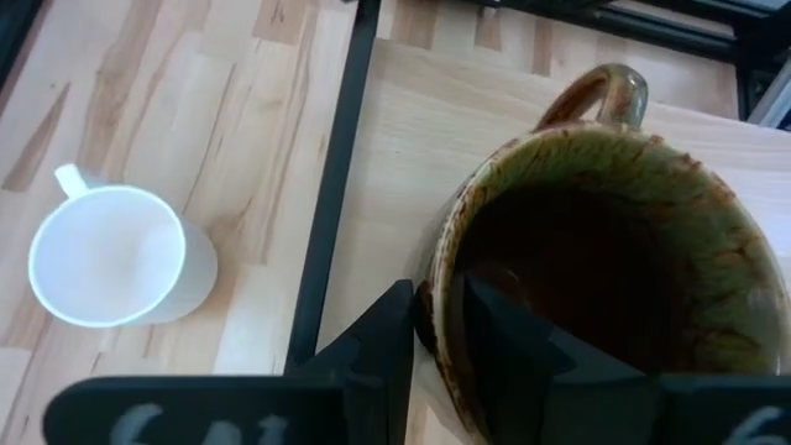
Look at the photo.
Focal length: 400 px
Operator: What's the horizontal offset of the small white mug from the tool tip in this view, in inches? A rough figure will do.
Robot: left 9
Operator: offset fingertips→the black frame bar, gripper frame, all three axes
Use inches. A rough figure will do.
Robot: left 2, up 0 and forward 3
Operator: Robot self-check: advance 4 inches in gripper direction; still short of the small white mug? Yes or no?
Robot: yes
